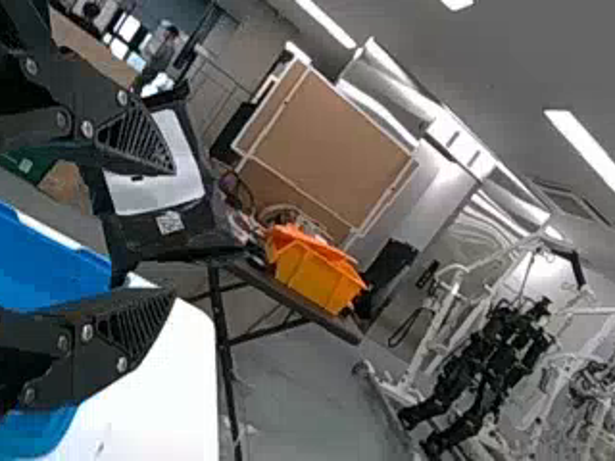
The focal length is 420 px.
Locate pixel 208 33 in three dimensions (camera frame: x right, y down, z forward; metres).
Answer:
(-1.408, -2.809, 5.912)

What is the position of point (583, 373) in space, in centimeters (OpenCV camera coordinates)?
(223.9, 116.4, 334.7)

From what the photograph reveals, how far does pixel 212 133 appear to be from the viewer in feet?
19.36

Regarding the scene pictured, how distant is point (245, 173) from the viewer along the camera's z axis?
11.016ft

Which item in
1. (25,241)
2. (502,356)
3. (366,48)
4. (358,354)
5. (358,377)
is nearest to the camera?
(25,241)

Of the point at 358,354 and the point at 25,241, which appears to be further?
the point at 358,354

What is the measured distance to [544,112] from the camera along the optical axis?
3428mm

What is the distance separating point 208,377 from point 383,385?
112.19 inches

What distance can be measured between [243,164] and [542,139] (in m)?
2.82

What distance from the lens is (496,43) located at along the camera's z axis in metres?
3.01

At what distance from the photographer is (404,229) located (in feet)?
17.01

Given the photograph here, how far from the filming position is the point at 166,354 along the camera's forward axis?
613 mm

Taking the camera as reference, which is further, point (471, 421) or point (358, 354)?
point (358, 354)

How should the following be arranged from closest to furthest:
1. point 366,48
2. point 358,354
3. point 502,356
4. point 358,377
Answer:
point 502,356 < point 358,377 < point 358,354 < point 366,48

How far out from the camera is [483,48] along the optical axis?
3.18m

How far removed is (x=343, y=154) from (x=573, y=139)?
6.309 ft

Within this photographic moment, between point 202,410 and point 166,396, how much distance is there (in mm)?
54

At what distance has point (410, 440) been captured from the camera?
108.34 inches

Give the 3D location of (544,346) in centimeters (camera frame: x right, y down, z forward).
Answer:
(160.7, 78.8, 279.8)

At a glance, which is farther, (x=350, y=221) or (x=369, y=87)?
(x=369, y=87)

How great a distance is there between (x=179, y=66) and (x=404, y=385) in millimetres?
5182

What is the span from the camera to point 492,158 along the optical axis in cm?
484.8

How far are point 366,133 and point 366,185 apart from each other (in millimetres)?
443
